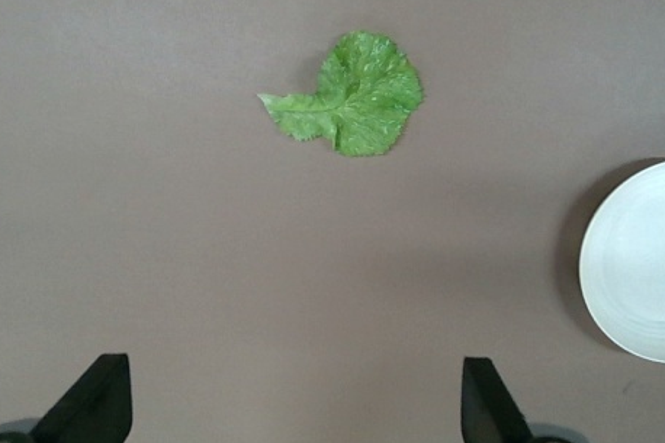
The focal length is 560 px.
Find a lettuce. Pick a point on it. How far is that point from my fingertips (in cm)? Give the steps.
Where the fingertips would meet: pixel (296, 389), depth ≈ 16.4 cm
Lettuce: pixel (366, 96), depth ≈ 59.8 cm
Ahead = object depth - fingertip depth = 59.8 - 16.4 = 43.4 cm
Right of the fingertips ≈ 4.8 cm
Down from the fingertips ≈ -14.7 cm
Distance = √(ahead² + right² + down²) = √(43.4² + 4.8² + (-14.7)²) = 46.1 cm
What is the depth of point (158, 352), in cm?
65.0
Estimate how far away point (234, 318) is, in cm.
64.2
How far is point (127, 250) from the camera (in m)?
0.635
